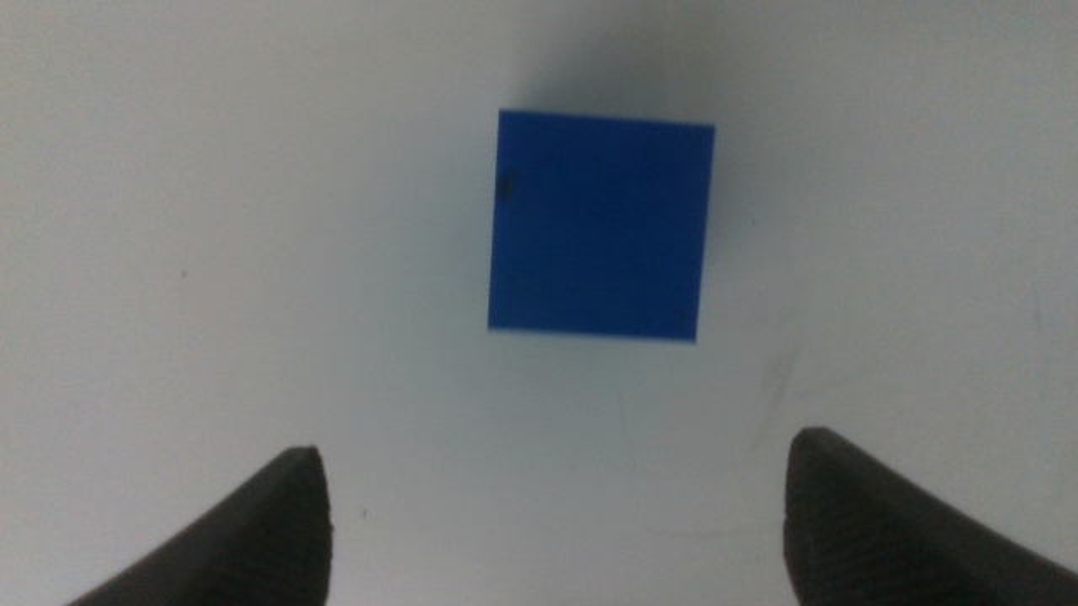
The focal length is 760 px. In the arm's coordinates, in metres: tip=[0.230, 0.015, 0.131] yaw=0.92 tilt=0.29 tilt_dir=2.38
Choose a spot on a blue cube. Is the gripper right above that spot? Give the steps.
Blue cube: at (598, 223)
Where the gripper would land: (546, 367)
Offset right in the image ~ 0.012 m
Offset up in the image ~ 0.042 m
Image right, in the arm's axes = (cos(yaw), sin(yaw)) = (cos(0.92), sin(0.92)) = (0.606, 0.796)
Image up, in the arm's axes = (-sin(yaw), cos(yaw)) = (-0.796, 0.606)
Move = offset right * image right + offset up * image up = 0.012 * (0.606, 0.796) + 0.042 * (-0.796, 0.606) = (-0.026, 0.035) m
New position = tip + move = (0.230, 0.015) + (-0.026, 0.035) = (0.204, 0.050) m
Distance to move = sqrt((-0.026)**2 + 0.035**2) = 0.044 m
Lined up (within 0.02 m)? 0.044 >= 0.02, so no
